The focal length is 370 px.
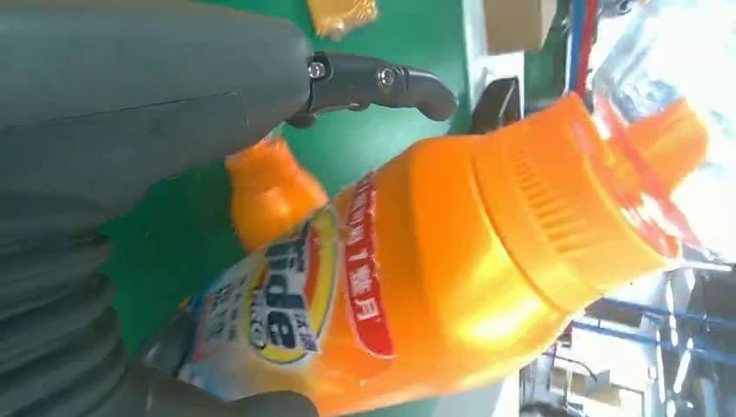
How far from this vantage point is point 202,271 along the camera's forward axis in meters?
0.28

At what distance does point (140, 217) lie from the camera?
0.24m

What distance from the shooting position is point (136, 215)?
0.781ft

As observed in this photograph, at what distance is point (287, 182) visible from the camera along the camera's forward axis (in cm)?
27.8

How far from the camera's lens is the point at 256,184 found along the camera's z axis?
0.873ft

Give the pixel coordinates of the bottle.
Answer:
(452, 261)
